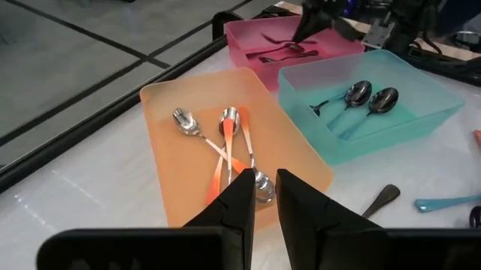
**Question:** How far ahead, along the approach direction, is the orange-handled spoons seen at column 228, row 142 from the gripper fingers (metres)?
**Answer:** 0.25

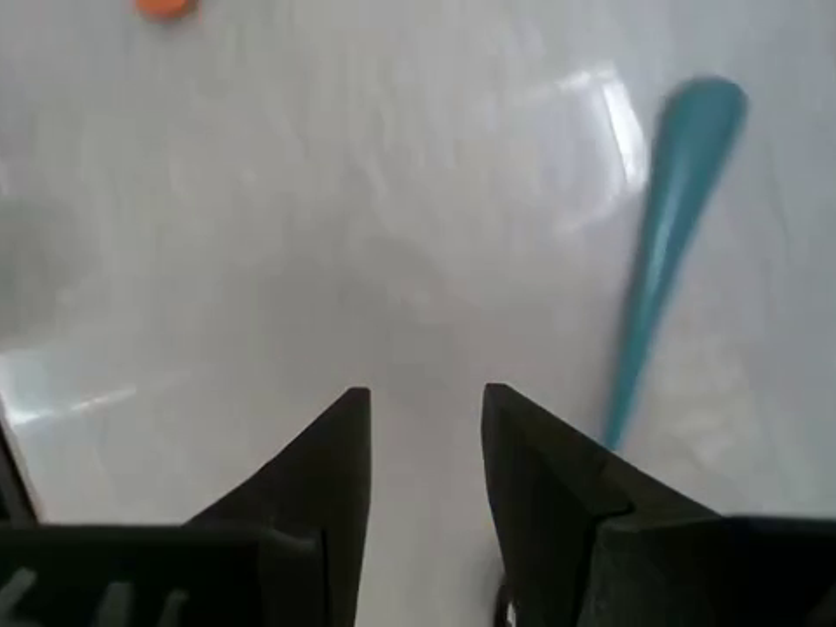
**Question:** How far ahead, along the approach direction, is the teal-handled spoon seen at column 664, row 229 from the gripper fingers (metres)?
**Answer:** 0.05

